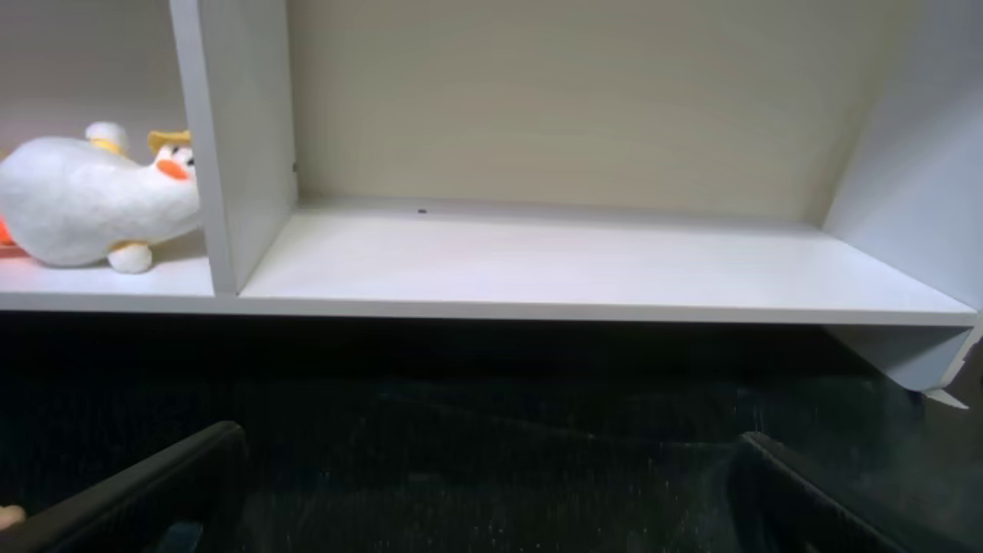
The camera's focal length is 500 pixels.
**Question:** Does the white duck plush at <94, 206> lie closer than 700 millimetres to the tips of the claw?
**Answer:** Yes.

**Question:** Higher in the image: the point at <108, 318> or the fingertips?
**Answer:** The point at <108, 318>.

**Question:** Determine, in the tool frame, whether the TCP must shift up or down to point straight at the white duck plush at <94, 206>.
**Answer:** Down.

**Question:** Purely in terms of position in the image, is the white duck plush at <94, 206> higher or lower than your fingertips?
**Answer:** Higher.

